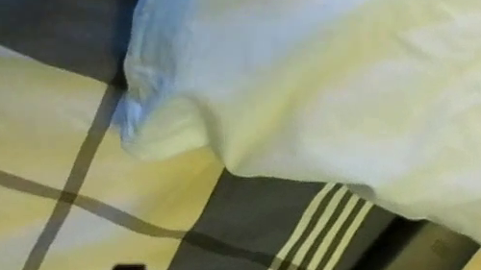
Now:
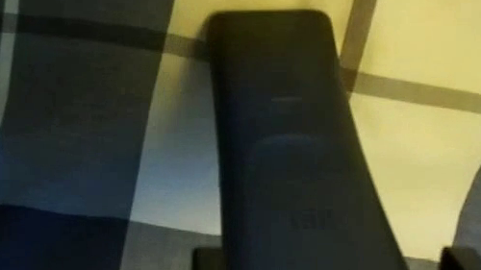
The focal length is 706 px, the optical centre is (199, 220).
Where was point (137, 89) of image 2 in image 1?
out of view
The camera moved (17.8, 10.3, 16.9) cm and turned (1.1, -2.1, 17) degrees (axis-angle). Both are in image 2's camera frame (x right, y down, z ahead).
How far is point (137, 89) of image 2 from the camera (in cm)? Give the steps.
Match in image 1: out of view, so can't triangulate
Depth by eye ≈ 29.4 cm
